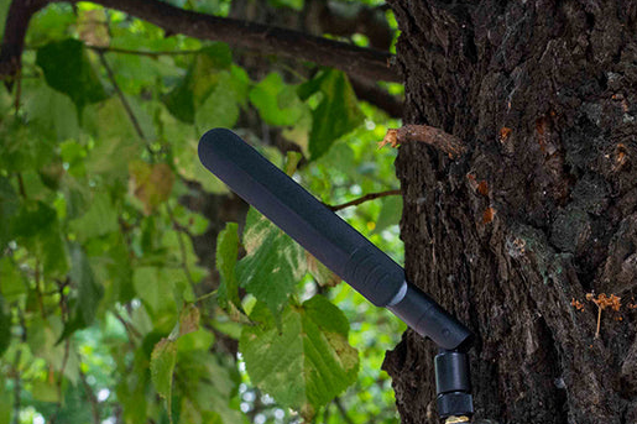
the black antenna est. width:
1.8cm
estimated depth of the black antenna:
74.3cm
